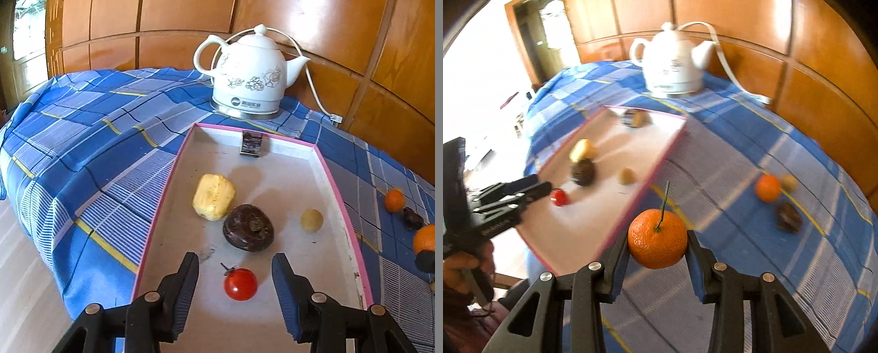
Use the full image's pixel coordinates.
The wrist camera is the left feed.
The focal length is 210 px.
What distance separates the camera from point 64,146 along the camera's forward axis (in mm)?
285

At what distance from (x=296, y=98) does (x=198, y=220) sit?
1.572ft

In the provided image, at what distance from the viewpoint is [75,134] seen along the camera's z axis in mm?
319

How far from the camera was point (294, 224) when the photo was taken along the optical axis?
20.4 cm

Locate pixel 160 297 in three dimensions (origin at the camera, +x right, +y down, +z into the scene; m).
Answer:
(-0.024, 0.048, 0.071)

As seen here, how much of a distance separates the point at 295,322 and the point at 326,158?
325mm

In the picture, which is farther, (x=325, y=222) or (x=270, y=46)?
(x=270, y=46)

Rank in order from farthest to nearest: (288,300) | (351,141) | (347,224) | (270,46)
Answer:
1. (351,141)
2. (270,46)
3. (347,224)
4. (288,300)

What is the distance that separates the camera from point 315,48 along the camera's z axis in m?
0.411

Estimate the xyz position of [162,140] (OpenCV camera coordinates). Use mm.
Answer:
(-87, -58, 311)

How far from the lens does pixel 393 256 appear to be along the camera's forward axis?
18.5 centimetres

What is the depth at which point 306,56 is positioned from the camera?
439mm

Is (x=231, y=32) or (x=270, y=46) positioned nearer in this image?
(x=270, y=46)

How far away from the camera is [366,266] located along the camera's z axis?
0.168 metres

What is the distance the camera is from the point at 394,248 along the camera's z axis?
0.642 ft

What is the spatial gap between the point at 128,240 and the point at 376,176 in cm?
43.5

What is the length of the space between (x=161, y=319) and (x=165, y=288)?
0.016m

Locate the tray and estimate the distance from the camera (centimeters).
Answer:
(248, 227), 16.8 centimeters
